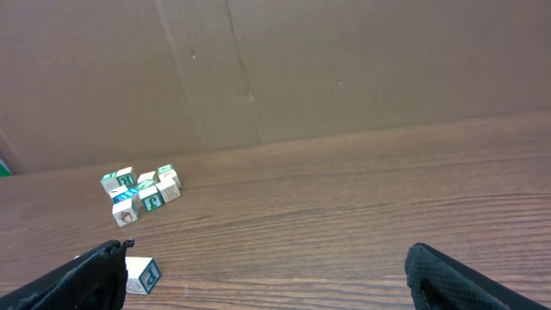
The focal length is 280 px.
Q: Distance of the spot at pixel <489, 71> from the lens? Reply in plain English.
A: The spot at pixel <489, 71> is at a depth of 51.0 cm.
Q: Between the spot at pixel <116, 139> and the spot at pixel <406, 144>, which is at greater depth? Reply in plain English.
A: Of the spot at pixel <116, 139> and the spot at pixel <406, 144>, the more distant from the viewpoint is the spot at pixel <116, 139>.
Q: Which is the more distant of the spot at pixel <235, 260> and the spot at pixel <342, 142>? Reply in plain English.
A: Given the spot at pixel <235, 260> and the spot at pixel <342, 142>, the farther one from the lens is the spot at pixel <342, 142>.
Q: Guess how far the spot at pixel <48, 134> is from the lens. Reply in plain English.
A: The camera is separated from the spot at pixel <48, 134> by 78.2 cm.
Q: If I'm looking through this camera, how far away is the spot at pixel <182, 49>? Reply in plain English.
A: Seen from the camera, the spot at pixel <182, 49> lies at a depth of 59.0 cm.
